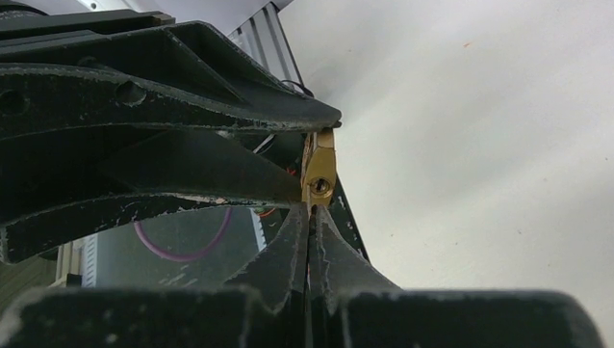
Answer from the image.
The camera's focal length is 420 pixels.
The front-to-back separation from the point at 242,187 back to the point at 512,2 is 275 millimetres.
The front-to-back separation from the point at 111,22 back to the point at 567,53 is 237 millimetres.
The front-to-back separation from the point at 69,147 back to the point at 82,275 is 576 millimetres.
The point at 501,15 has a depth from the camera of 454 millimetres.
